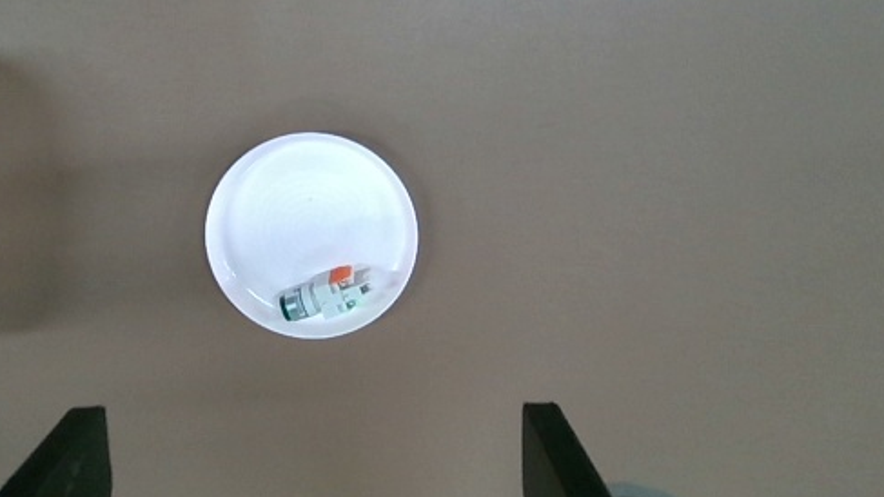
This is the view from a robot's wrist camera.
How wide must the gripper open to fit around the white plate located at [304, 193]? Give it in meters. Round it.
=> approximately 0.18 m
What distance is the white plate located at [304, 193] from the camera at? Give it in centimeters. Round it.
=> approximately 61 cm
